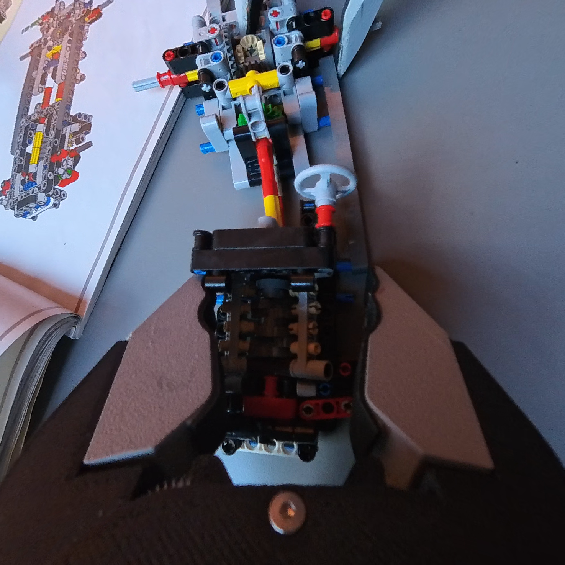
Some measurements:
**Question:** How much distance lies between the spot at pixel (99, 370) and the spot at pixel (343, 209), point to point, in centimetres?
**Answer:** ~12.5 centimetres

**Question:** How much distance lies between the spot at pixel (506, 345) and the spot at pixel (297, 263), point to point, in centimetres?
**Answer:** ~10.5 centimetres

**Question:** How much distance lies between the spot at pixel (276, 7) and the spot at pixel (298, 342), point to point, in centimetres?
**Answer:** ~16.3 centimetres

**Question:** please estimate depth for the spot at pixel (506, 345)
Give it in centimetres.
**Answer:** ~13.5 centimetres

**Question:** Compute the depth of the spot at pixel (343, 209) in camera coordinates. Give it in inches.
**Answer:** ~6.2 inches

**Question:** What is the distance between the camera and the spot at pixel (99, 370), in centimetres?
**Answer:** ~8.1 centimetres

